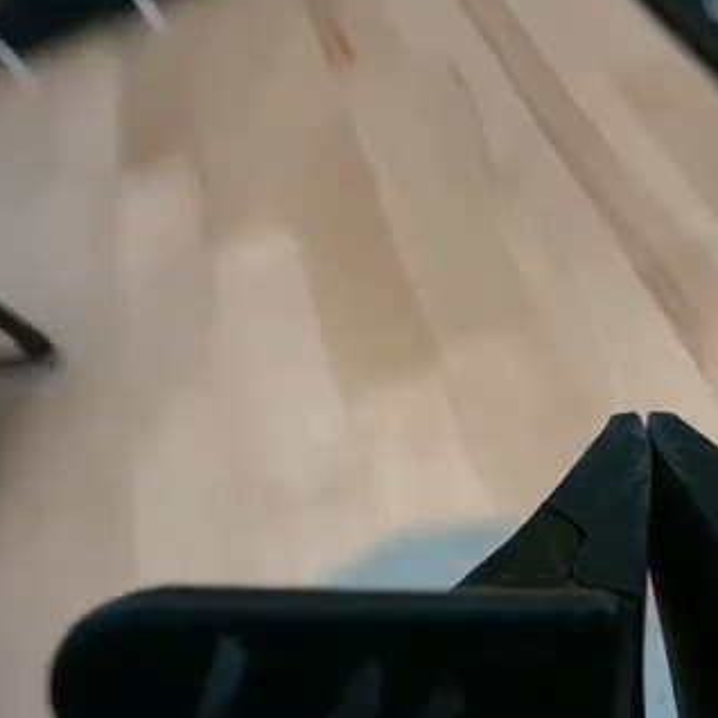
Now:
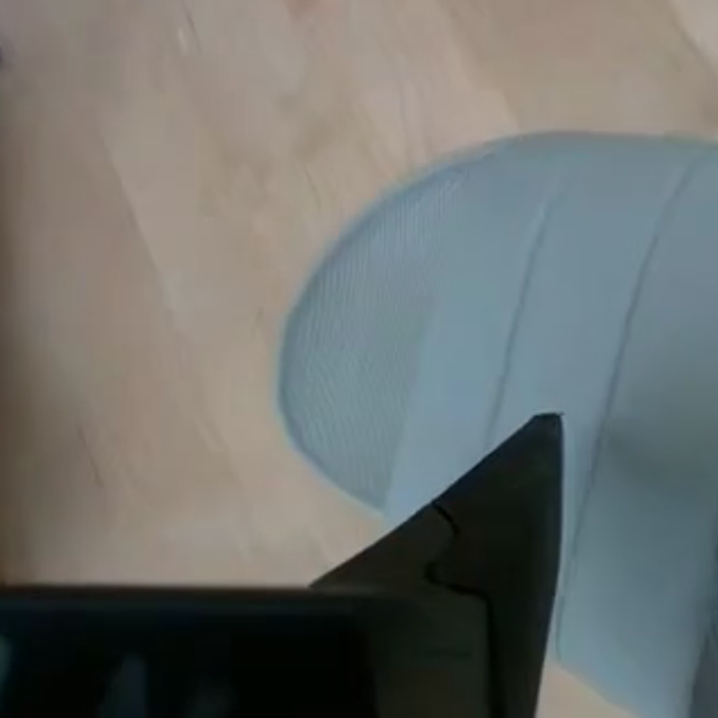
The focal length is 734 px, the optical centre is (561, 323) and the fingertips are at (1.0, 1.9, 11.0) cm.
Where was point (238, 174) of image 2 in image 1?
[248, 503]
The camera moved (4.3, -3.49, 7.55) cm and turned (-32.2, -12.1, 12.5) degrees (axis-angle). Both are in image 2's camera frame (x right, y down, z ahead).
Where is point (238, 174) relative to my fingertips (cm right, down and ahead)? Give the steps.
In image 1: (248, 503)
Lens distortion: small
Corrected for the turn = (248, 503) rotated by (32.2, 12.1, -12.5) degrees = (418, 127)
Disparity in x = 418 − 238 = 180 px
Pixels from centre = 418 − 561 = -143 px
Depth = (focal length × move right − pixels from centre × move ahead) ÷ disparity = (734 × 4.3 − (-143) × 7.55) ÷ 180 = (3156.2 − (-1079.65)) ÷ 180 = 4235.85 ÷ 180 = 23.5 cm
Right of the camera = (x − centre x) × depth ÷ focal length = (238 − 561) × 23.5 ÷ 734 = -10.3 cm
Down from the camera = (y − centre y) × depth ÷ focal length = (174 − 323) × 23.5 ÷ 734 = -4.8 cm
From the fingertips = (right, down, depth) − fingertips = (-10.3, -4.8, 23.5) − (1.0, 1.9, 11.0) = (-11.3, -6.7, 12.5) cm
Between the fingers? no
